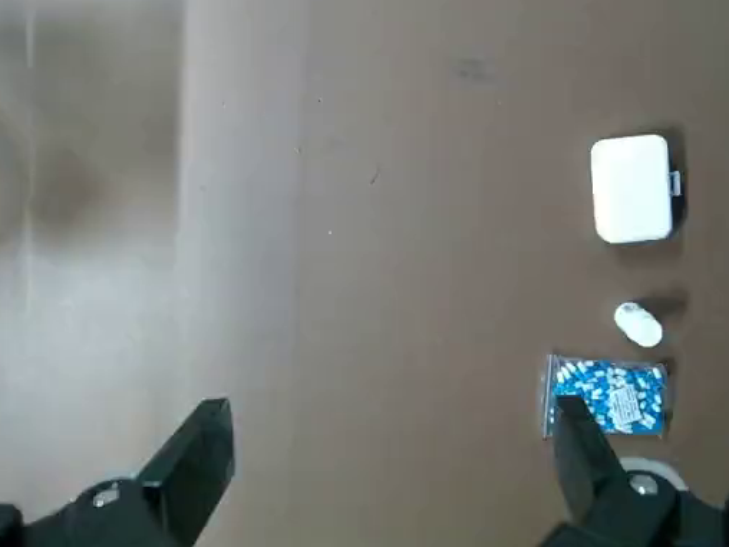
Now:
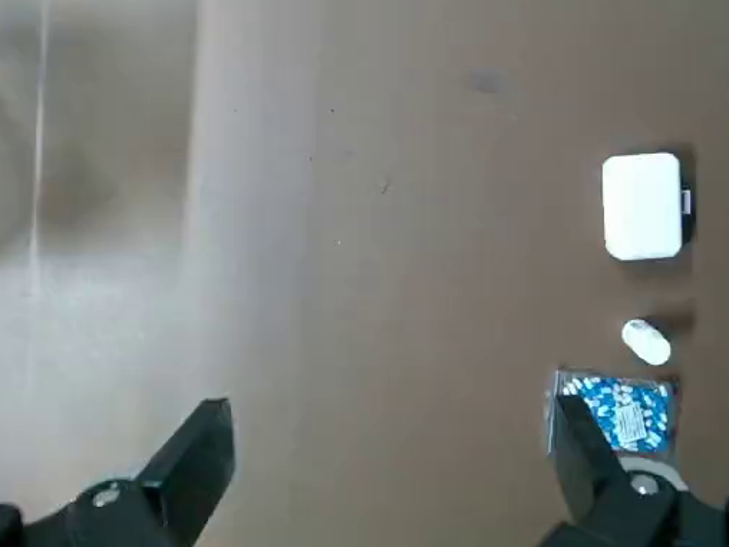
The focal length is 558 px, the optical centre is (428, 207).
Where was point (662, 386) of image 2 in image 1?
[656, 369]
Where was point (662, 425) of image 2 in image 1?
[656, 407]
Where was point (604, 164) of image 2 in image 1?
[593, 147]
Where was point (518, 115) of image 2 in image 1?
[506, 102]
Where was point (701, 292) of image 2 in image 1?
[692, 274]
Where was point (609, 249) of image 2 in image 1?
[599, 232]
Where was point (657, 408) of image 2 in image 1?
[652, 390]
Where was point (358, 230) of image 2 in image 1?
[349, 221]
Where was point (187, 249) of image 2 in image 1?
[180, 244]
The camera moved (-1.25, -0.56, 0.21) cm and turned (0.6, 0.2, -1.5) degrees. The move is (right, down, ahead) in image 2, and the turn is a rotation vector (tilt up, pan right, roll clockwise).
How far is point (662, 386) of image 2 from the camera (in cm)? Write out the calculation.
Same point in image 1: (656, 369)
Lens distortion: small
With the camera's turn undone = (656, 369) rotated by (-0.6, -0.2, 1.5) degrees = (650, 381)
Shift in x = 650 - 662 = -12 px
Pixels from centre = 650 - 428 = 222 px
Depth = (focal length × move right - pixels from centre × move ahead) / shift = (558 × (-1.25) - 222 × 0.21) / (-12) = (-697.5 - 46.62) / (-12) = -744.12 / (-12) = 62.0 cm
